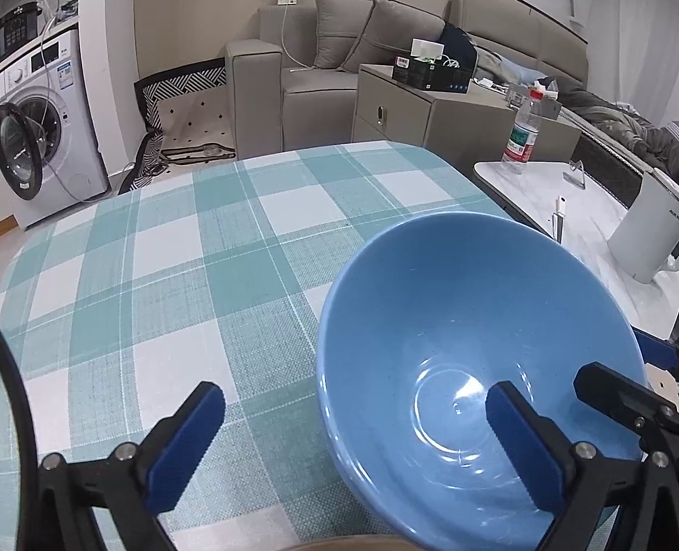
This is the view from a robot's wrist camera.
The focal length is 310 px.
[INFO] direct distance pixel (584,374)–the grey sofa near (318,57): 172.2 centimeters.
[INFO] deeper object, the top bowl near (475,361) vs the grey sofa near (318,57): The grey sofa.
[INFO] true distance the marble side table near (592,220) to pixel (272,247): 75.9 centimeters.
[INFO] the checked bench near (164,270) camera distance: 26.3 centimeters.
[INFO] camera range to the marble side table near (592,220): 58.2 centimeters.
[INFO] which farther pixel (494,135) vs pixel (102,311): Pixel (494,135).
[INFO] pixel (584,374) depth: 10.6 centimeters.
